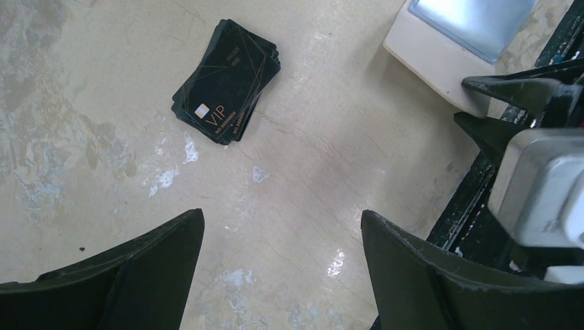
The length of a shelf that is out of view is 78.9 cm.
What's the range from the camera to the point seen at 441,58, in cm? Digits only.
26.5
I'd like the distance from the camera to point 71,247. Use cm. Digits only.
29.4
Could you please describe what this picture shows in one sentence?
A pair of dark gripper fingers is held above a pale, scuffed surface with a small stack of black VIP cards on it, while part of some white and black equipment is visible at the right.
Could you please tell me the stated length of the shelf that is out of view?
The stated length of the shelf is 78.9 cm.
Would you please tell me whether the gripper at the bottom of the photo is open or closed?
The gripper is open.
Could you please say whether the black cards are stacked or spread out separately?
Loosely stacked
Which one is deeper in the image, point 204,271 or point 245,38?
point 204,271
